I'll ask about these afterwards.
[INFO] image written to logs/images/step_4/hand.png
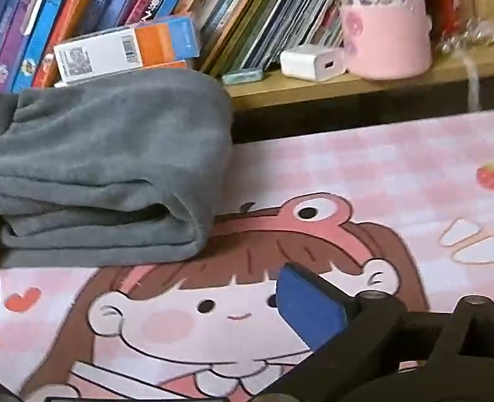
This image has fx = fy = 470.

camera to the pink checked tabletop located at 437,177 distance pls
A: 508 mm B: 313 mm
B
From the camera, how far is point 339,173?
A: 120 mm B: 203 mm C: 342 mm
C
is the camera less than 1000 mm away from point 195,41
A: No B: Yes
B
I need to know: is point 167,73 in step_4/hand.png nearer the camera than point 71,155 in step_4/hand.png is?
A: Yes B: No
B
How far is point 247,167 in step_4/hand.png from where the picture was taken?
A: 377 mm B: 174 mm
A
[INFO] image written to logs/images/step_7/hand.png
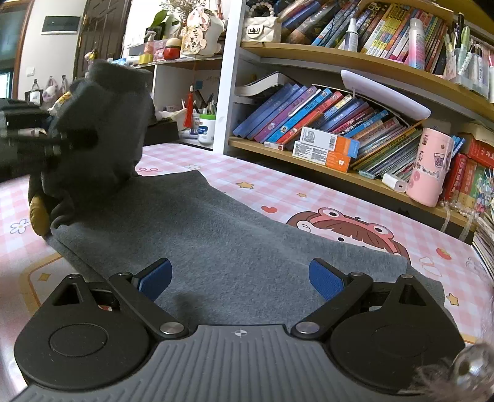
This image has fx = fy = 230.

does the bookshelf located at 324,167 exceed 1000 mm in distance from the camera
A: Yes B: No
B
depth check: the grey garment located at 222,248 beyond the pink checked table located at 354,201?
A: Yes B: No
B
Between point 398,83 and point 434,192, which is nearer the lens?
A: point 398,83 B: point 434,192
B
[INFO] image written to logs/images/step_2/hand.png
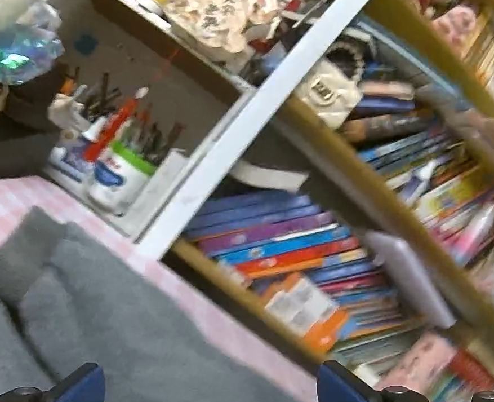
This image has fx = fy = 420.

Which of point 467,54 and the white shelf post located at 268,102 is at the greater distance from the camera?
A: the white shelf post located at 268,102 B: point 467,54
B
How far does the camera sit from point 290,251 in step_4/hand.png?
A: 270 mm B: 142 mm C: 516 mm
A
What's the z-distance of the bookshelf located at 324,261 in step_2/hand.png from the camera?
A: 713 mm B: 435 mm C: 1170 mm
A
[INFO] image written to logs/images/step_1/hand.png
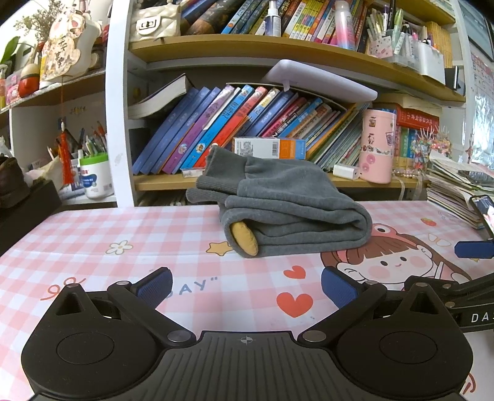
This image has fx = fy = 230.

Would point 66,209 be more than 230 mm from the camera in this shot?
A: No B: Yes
B
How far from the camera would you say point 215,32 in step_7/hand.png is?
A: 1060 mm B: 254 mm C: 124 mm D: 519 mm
D
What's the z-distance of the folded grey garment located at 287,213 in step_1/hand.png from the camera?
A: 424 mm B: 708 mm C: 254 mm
C
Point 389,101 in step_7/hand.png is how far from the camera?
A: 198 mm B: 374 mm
B
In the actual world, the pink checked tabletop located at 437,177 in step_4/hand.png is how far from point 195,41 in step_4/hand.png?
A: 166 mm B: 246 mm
B
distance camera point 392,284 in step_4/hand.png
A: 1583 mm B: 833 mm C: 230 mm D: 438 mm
C
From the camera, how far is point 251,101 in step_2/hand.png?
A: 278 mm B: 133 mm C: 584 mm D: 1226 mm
C
